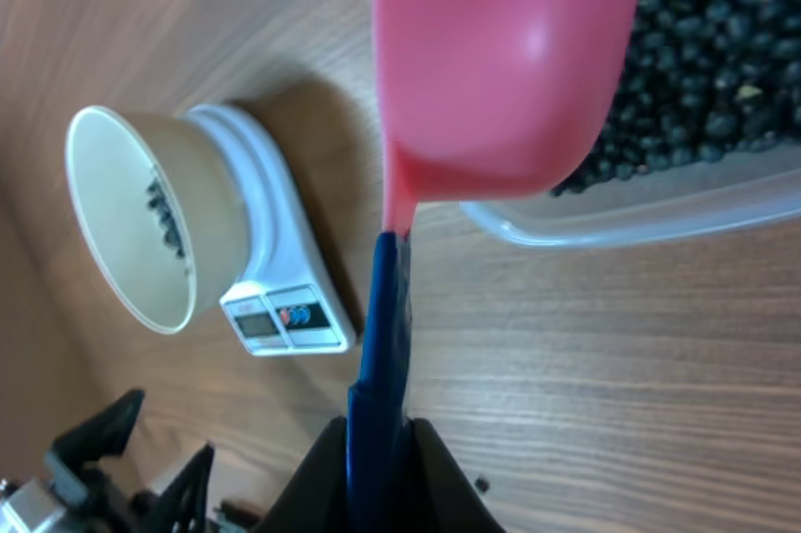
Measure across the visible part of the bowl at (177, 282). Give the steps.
Actual size: about 14.5 cm
Opposite edges: (105, 107), (209, 306)
Size in the image = sqrt((209 - 105)^2 + (306 - 107)^2) = 225 px
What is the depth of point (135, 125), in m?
0.299
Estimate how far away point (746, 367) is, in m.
0.221
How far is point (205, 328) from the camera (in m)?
0.559
